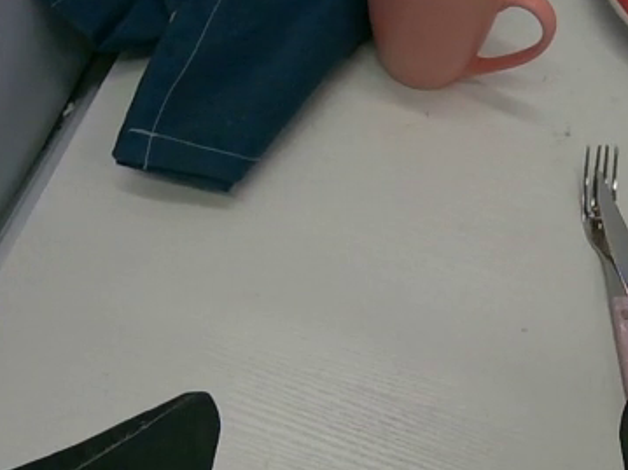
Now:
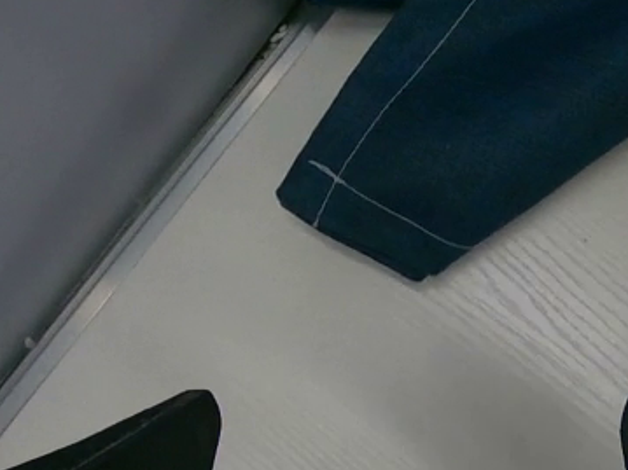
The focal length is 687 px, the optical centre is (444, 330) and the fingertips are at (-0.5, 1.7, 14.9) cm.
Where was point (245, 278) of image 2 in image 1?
[102, 235]
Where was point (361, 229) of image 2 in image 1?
[178, 161]
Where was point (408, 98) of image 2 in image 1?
[186, 78]
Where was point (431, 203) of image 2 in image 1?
[218, 132]
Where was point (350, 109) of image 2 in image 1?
[147, 93]
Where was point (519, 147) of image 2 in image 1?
[262, 90]
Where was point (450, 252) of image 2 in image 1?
[242, 163]
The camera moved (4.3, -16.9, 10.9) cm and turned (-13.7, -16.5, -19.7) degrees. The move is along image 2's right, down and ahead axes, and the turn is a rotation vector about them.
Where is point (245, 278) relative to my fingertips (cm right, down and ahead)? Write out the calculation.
Match in image 1: (102, 235)
Lens distortion: small
With the camera's turn undone = (102, 235) rotated by (13.7, 16.5, 19.7) degrees = (381, -2)
Shift in y = -2 - 278 = -280 px
Pixels from centre = -2 - 330 = -332 px
Depth = (focal length * move down - pixels from centre * move ahead) / shift = (687 * (-16.9) - (-332) * 10.9) / (-280) = (-11610.3 - (-3618.8)) / (-280) = -7991.5 / (-280) = 28.5 cm
Right of the camera = (x - centre x) * depth / focal length = (245 - 444) * 28.5 / 687 = -8.3 cm
Down from the camera = (y - centre y) * depth / focal length = (278 - 330) * 28.5 / 687 = -2.2 cm
From the fingertips = (right, down, depth) - fingertips = (-8.3, -2.2, 28.5) - (-0.5, 1.7, 14.9) = (-7.8, -3.9, 13.6) cm
Between the fingers? no
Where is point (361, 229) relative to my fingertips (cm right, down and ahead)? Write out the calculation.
Match in image 1: (178, 161)
Lens distortion: small
With the camera's turn undone = (178, 161) rotated by (13.7, 16.5, 19.7) degrees = (472, -63)
Shift in y = -63 - 229 = -292 px
Pixels from centre = -63 - 330 = -393 px
Depth = (focal length * move down - pixels from centre * move ahead) / shift = (687 * (-16.9) - (-393) * 10.9) / (-292) = (-11610.3 - (-4283.7)) / (-292) = -7326.6 / (-292) = 25.1 cm
Right of the camera = (x - centre x) * depth / focal length = (361 - 444) * 25.1 / 687 = -3.0 cm
Down from the camera = (y - centre y) * depth / focal length = (229 - 330) * 25.1 / 687 = -3.7 cm
From the fingertips = (right, down, depth) - fingertips = (-3.0, -3.7, 25.1) - (-0.5, 1.7, 14.9) = (-2.5, -5.4, 10.2) cm
Between the fingers? no
